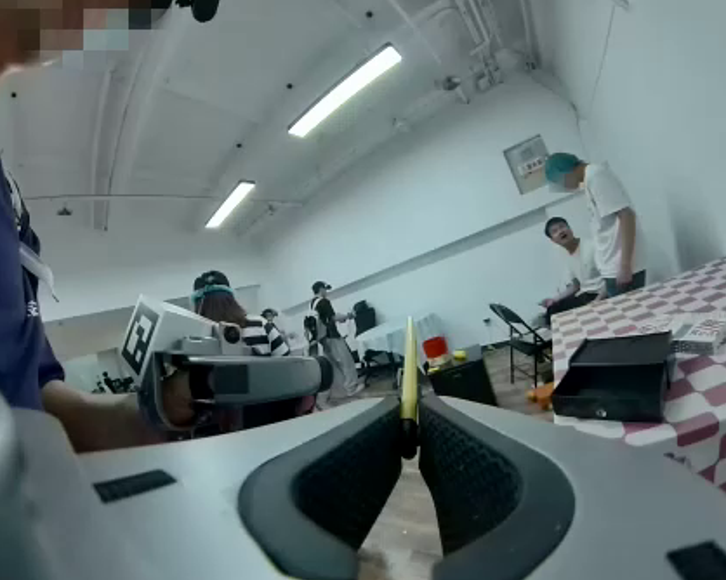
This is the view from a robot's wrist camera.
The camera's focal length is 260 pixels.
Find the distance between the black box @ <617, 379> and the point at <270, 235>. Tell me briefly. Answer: Best guess: 5.35 metres.
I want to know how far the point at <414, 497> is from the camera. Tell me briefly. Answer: Maybe 1.36 metres.
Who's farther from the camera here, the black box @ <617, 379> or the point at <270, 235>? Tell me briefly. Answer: That's the point at <270, 235>.
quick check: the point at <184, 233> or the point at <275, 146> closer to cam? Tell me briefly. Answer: I'd say the point at <275, 146>.
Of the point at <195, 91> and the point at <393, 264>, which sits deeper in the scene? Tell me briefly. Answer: The point at <393, 264> is further away.
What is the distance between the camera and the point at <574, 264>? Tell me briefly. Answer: Around 1.67 metres.
